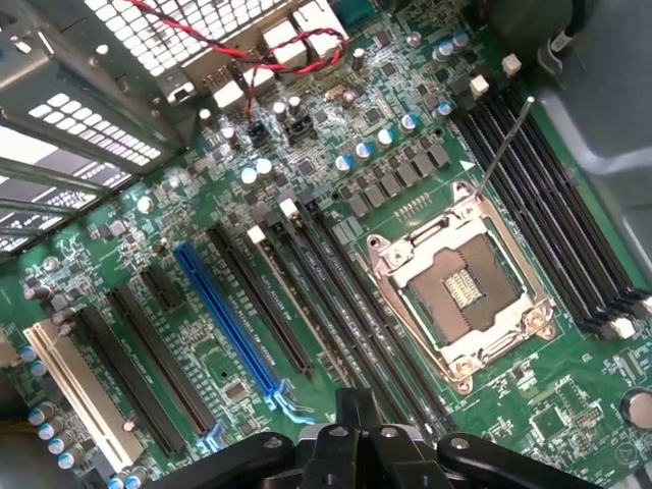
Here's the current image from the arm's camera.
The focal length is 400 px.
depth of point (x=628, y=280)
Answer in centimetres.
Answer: 21.9 centimetres
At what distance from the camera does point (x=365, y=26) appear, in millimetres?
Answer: 216 millimetres
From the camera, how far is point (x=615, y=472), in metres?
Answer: 0.226 metres
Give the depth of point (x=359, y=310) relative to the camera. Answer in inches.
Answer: 8.5 inches
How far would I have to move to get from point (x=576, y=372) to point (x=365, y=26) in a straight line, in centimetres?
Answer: 22.5 centimetres
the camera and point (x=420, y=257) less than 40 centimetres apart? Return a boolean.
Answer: true
